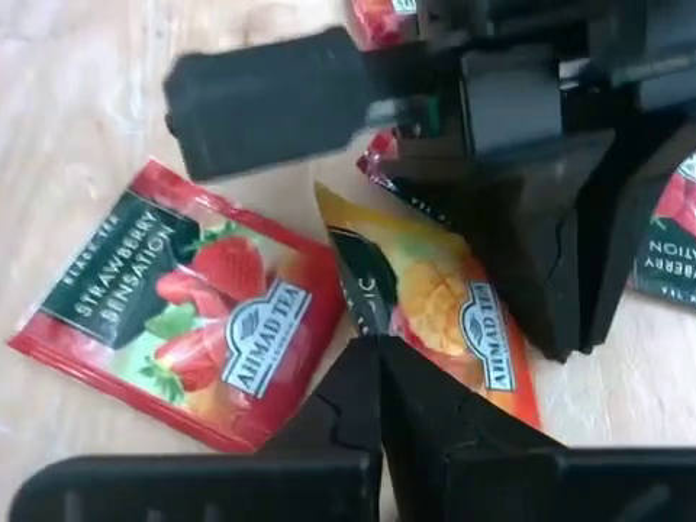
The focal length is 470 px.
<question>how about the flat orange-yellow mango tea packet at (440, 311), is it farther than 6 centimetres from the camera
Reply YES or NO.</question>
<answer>YES</answer>
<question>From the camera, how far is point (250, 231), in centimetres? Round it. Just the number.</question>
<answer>14</answer>
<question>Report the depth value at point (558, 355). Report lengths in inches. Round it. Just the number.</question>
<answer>5</answer>
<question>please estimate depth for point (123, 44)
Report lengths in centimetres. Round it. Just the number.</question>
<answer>16</answer>
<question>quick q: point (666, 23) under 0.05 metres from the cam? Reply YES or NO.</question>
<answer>NO</answer>
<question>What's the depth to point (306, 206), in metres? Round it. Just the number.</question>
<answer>0.15</answer>
